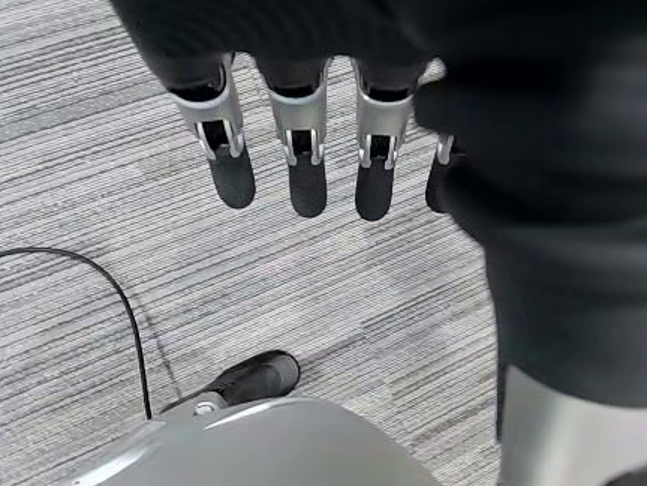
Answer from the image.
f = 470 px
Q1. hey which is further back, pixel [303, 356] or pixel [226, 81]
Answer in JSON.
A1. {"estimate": "pixel [303, 356]"}

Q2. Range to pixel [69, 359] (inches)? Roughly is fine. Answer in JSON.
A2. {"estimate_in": 22}

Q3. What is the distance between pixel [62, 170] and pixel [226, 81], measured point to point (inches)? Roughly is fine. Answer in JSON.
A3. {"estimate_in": 22}

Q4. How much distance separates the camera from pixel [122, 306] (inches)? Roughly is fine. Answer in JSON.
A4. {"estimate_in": 23}

